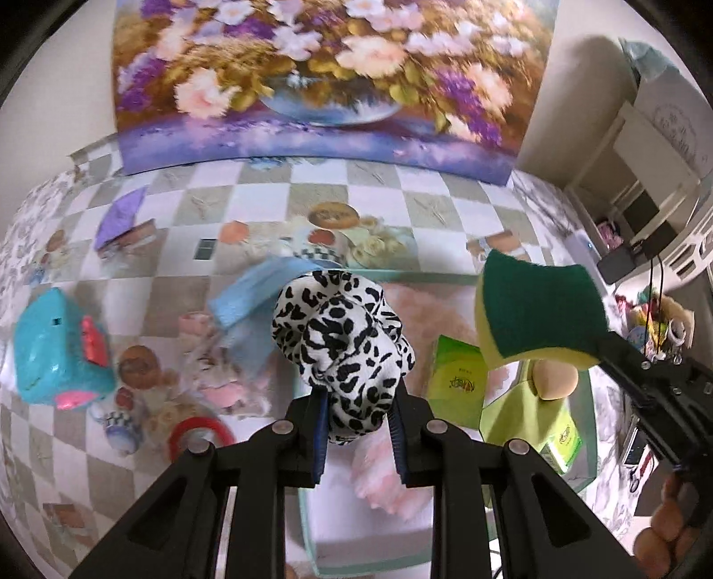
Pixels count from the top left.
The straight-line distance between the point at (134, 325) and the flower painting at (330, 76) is 33.5 centimeters.
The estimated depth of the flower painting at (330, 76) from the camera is 23.1 centimeters.
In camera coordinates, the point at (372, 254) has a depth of 25.9 centimeters.
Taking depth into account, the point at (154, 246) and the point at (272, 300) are 18.5 centimeters apart.
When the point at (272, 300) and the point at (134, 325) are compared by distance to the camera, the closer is the point at (272, 300).
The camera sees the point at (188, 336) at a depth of 17.7 centimeters.
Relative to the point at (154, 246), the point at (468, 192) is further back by 10.0 centimeters.
